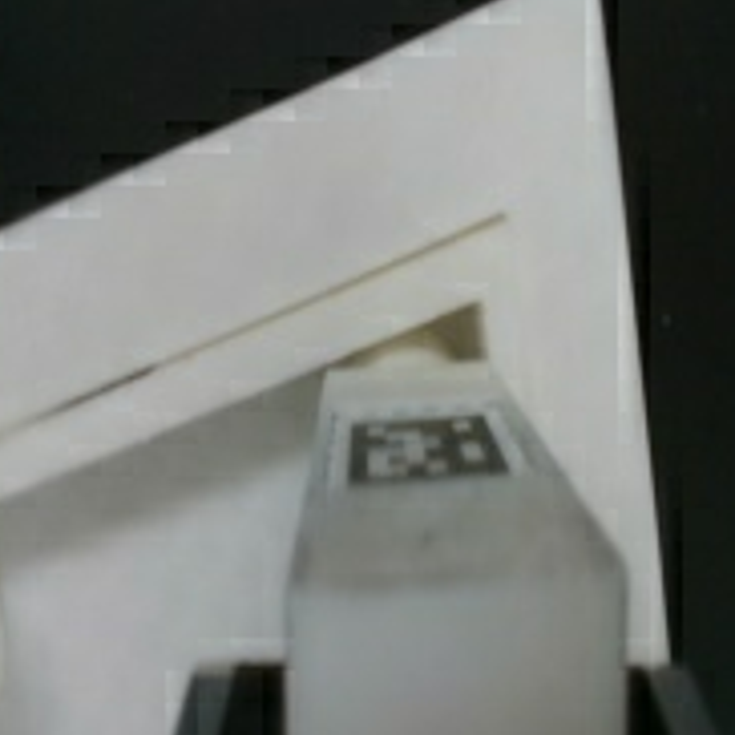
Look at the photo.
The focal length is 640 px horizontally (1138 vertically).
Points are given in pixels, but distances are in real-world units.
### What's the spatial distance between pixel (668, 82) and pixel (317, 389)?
8.5 cm

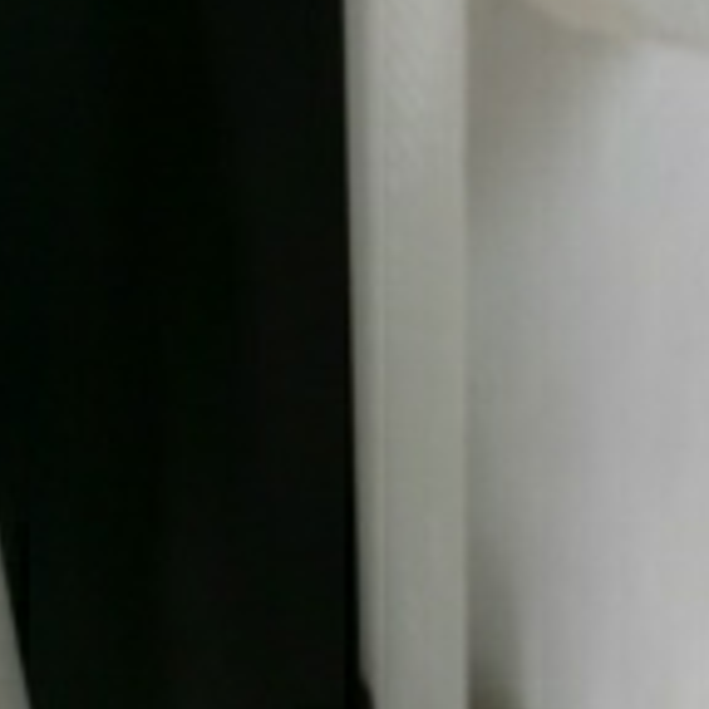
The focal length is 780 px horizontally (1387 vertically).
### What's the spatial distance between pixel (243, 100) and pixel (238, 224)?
0.9 cm

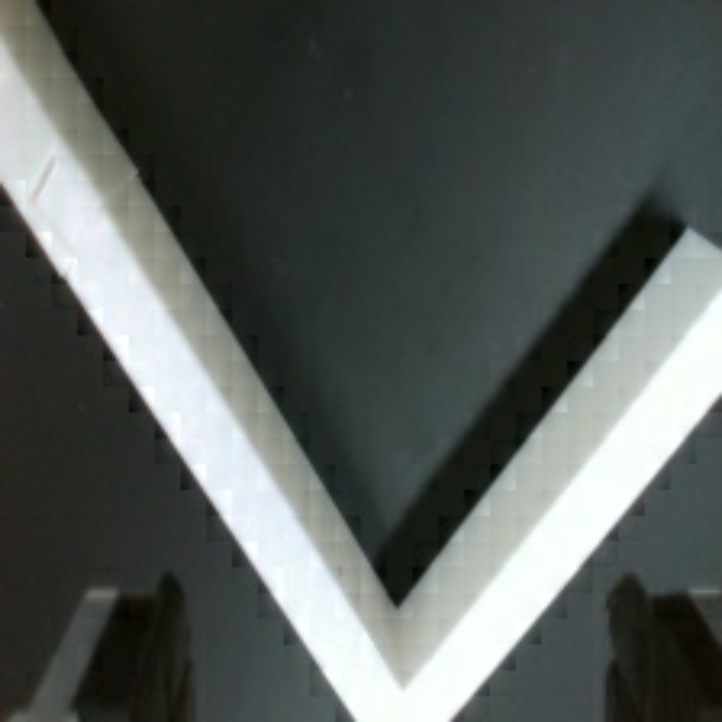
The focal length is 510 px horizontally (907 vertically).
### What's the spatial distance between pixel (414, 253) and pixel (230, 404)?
7.7 cm

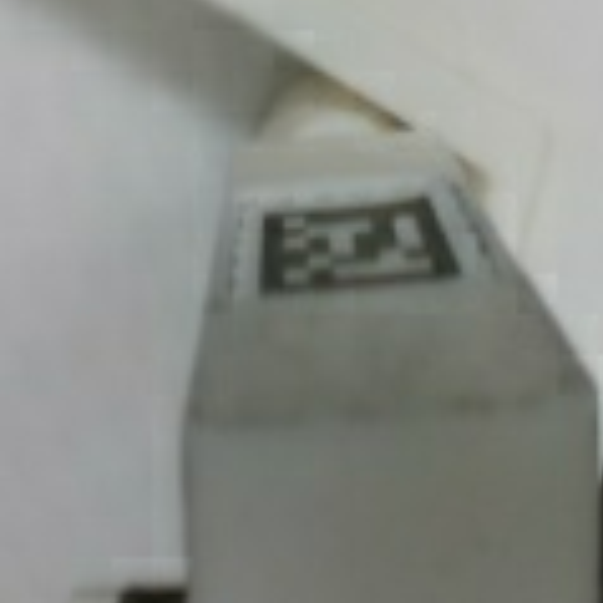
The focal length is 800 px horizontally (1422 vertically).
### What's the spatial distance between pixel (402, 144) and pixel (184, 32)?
4.4 cm

